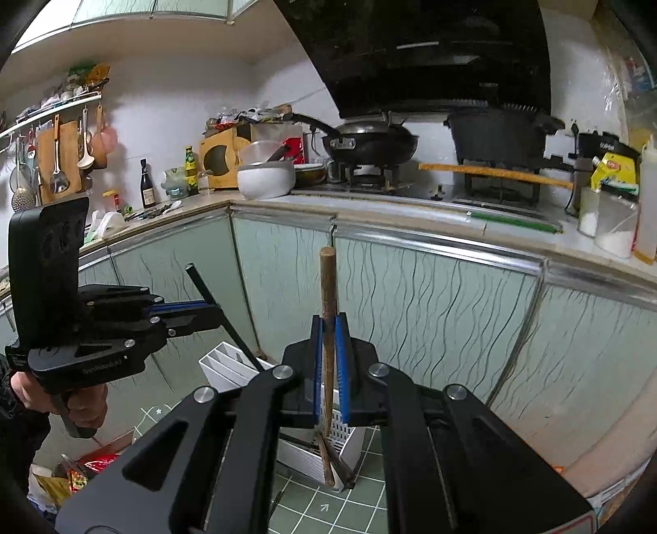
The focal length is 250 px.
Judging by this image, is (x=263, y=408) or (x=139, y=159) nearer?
(x=263, y=408)

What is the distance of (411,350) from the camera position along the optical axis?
0.54 m

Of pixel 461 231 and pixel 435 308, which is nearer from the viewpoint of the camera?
pixel 461 231

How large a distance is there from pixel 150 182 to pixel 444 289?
4.285 ft

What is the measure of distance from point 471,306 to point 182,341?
0.90m

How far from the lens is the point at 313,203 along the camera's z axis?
0.60 metres

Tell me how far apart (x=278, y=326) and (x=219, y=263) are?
12.52 inches

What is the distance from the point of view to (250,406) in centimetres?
6.3

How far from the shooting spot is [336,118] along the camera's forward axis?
1075 mm

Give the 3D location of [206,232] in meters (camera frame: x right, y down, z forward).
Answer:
(-0.408, -0.103, 0.790)

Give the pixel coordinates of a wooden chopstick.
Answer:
[327,329]

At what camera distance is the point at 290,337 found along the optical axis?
86.6 centimetres

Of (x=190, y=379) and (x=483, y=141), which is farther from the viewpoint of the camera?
(x=190, y=379)

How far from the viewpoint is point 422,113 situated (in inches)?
32.66

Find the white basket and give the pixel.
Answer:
[316,448]

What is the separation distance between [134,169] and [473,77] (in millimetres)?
1494

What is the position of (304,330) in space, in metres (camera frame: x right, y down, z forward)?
(-0.070, 0.219, 0.791)

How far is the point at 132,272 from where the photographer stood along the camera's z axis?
599 millimetres

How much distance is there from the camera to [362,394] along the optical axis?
73 millimetres
